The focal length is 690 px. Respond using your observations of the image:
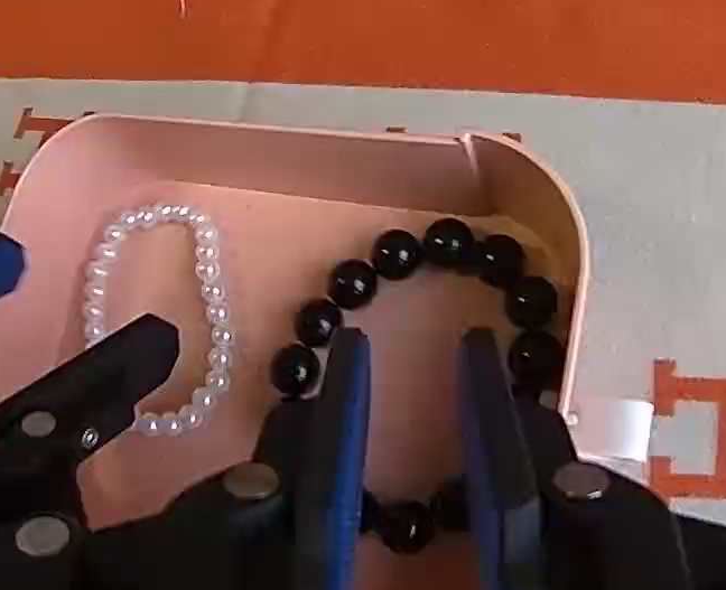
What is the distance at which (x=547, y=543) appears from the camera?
7.9cm

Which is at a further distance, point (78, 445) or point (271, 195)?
point (271, 195)

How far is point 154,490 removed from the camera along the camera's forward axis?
0.21 metres

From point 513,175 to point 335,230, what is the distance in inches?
2.73

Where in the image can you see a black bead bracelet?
(430, 286)

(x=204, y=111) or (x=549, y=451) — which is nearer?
(x=549, y=451)

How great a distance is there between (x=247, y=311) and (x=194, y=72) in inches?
4.17

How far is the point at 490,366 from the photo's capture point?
0.11m

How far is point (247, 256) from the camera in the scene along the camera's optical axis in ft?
0.74

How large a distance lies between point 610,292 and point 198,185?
144 millimetres

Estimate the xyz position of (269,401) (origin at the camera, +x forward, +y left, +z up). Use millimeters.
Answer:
(209, 29, -33)

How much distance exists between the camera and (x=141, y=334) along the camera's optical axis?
15.2 centimetres

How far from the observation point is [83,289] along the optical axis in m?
0.24

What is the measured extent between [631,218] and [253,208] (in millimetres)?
124

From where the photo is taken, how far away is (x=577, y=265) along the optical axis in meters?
0.15

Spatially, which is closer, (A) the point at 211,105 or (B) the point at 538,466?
(B) the point at 538,466

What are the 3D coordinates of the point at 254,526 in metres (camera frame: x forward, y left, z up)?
(0.080, 0.013, -0.029)

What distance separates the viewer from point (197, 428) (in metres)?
0.21
